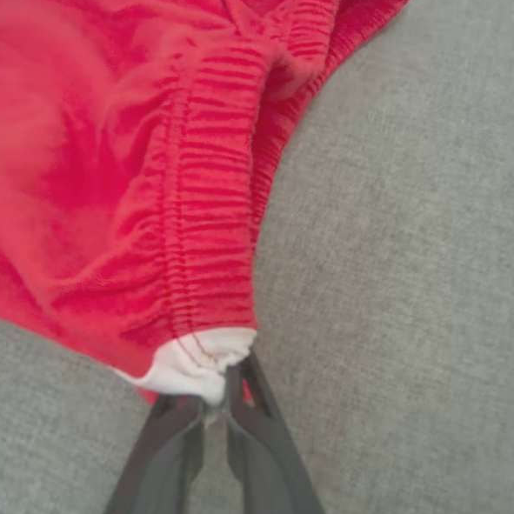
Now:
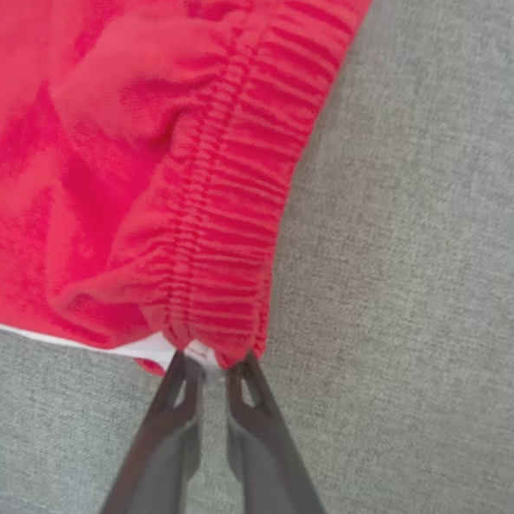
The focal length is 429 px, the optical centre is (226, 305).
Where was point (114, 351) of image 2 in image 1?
moved
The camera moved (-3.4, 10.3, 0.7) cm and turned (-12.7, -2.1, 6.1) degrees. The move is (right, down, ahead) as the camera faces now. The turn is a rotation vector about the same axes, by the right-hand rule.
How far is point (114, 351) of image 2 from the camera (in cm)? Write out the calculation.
Same point in image 1: it moved, so can't triangulate
Depth ≈ 11.0 cm
